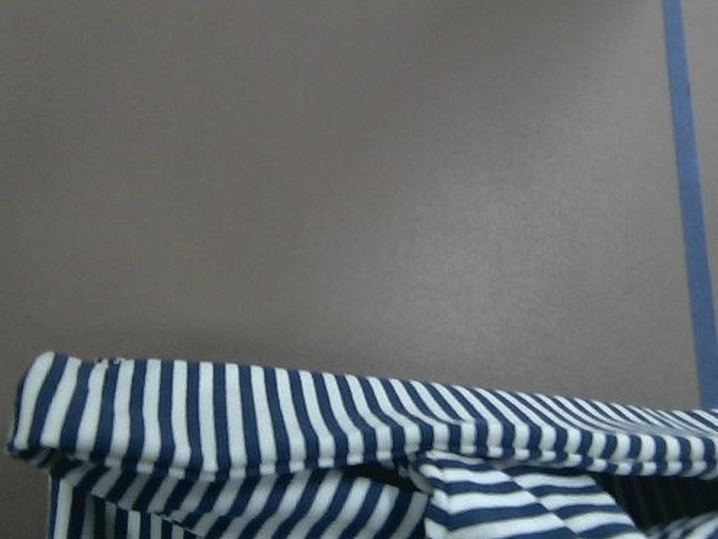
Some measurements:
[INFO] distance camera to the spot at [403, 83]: 259 mm
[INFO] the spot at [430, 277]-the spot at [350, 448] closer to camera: The spot at [350, 448]
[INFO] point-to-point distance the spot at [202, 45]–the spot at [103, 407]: 142 mm
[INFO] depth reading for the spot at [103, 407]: 158 mm
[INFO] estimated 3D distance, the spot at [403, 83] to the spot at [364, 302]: 93 mm
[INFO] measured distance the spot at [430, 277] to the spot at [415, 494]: 80 mm
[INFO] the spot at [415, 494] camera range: 167 mm
